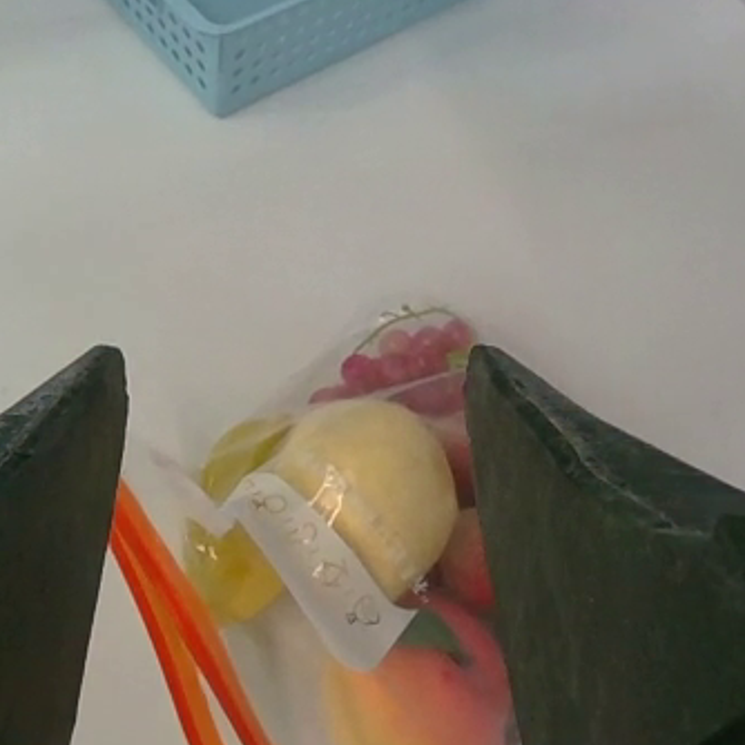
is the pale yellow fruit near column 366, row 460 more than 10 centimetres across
Nope.
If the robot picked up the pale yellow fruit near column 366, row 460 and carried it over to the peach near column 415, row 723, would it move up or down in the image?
down
